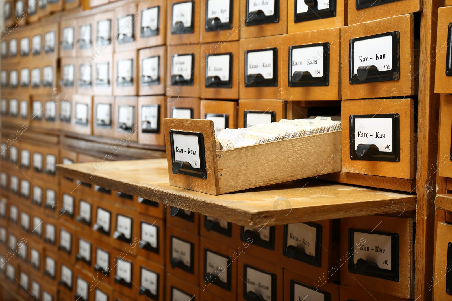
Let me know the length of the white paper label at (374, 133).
0.08 m.
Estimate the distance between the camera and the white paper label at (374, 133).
1.37 m.
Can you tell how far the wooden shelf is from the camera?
1.19 m.
